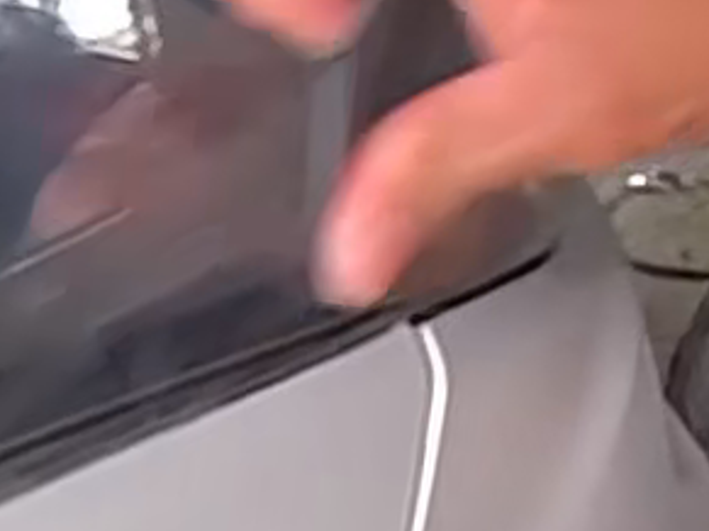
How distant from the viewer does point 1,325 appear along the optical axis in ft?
0.915

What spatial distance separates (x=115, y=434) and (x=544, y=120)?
10.6 cm

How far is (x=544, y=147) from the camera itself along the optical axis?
12.61 inches

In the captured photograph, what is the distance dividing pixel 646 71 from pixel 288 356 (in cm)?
8.8

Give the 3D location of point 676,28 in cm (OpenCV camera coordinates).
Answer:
(6.1, -4.5, 31.7)

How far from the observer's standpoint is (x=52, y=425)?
26.7 cm

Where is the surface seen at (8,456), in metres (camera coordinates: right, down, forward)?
(-0.055, 0.030, 0.258)

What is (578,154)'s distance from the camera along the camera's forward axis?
12.64 inches

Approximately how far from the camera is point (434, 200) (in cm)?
32.2

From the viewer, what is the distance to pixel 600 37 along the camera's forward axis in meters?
0.313

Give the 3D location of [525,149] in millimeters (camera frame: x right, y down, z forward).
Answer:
(33, -22, 320)

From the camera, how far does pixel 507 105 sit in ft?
1.046

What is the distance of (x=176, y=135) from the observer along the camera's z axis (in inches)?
14.34

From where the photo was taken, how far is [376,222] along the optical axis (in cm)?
32.0
